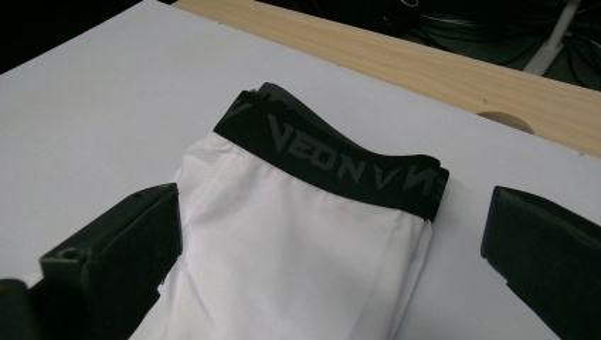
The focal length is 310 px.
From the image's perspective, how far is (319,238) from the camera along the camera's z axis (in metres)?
0.19

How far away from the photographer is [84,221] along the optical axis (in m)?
0.23

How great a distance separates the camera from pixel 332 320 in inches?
6.25

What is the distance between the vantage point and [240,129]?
0.20m

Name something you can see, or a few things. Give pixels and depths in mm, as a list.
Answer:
- waistband [333,165]: 194 mm

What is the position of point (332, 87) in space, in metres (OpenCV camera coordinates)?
(0.030, -0.076, 0.283)

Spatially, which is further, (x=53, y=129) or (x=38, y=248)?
(x=53, y=129)

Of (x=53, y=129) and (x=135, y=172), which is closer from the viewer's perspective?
(x=135, y=172)

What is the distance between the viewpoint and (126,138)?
28.4cm

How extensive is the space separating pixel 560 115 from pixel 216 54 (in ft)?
1.12

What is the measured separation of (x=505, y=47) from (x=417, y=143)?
4.787ft

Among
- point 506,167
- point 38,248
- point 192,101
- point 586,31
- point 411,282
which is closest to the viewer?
point 411,282

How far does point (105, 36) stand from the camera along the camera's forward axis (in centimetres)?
45.1

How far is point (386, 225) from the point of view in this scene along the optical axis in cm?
17.7

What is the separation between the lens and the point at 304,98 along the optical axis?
0.28 m

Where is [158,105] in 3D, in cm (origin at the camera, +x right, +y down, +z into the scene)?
(-14.3, -6.5, 30.9)

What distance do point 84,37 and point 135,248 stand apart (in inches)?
21.08
